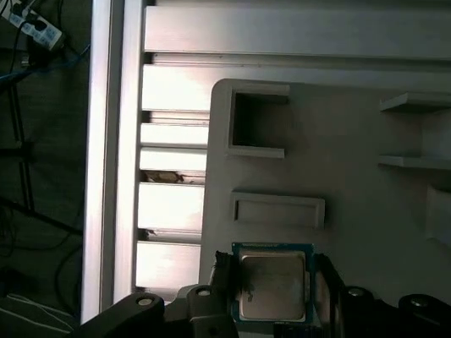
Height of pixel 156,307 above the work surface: 0.123 m
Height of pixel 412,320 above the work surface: 0.122 m
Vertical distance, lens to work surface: 0.222 m
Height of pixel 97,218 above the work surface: 0.000 m
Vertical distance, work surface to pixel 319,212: 0.019 m
